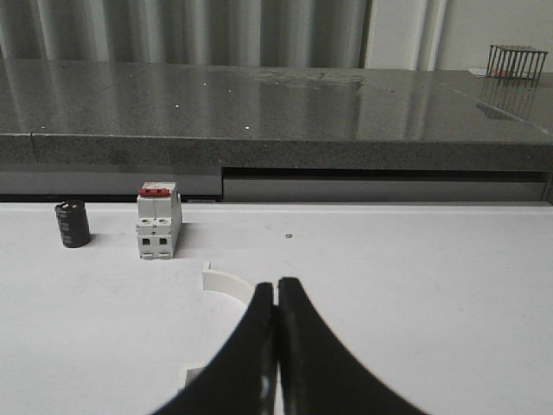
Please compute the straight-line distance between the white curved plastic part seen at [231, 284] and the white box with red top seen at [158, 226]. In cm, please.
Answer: 10.4
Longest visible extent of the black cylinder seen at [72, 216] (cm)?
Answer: 5.2
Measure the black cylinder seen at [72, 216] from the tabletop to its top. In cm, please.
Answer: 4.7
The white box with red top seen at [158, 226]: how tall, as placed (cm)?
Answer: 7.1
